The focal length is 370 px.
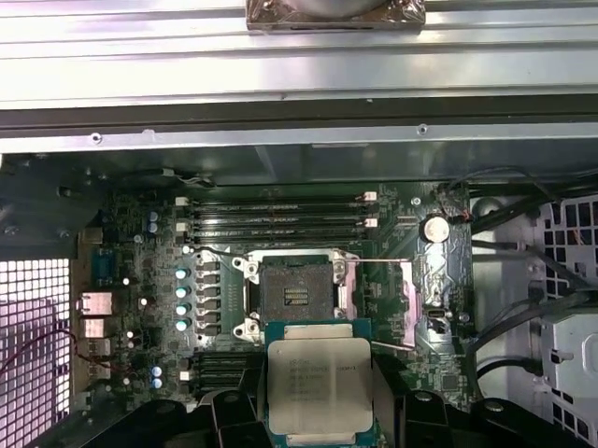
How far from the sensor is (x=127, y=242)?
305 millimetres

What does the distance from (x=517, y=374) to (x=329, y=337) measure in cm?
24.1

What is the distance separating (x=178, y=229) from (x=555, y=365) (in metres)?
0.27

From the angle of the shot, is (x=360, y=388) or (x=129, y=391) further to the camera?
(x=129, y=391)

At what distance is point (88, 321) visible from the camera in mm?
274

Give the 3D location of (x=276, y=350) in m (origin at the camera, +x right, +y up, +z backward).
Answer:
(-0.009, -0.050, -0.152)

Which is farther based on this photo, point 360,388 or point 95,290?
point 95,290

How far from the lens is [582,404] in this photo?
0.874 feet

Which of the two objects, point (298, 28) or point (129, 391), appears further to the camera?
point (298, 28)

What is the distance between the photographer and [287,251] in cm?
30.0

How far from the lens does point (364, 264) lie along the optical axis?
0.30 meters

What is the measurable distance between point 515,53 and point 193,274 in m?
0.34

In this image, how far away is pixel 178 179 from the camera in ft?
0.93

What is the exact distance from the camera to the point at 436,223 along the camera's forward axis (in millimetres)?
296

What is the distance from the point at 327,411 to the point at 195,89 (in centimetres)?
28.6

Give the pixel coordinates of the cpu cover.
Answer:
[415, 299]

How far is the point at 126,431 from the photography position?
96mm

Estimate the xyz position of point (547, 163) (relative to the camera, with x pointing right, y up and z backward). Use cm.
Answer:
(17.2, 4.4, -25.2)
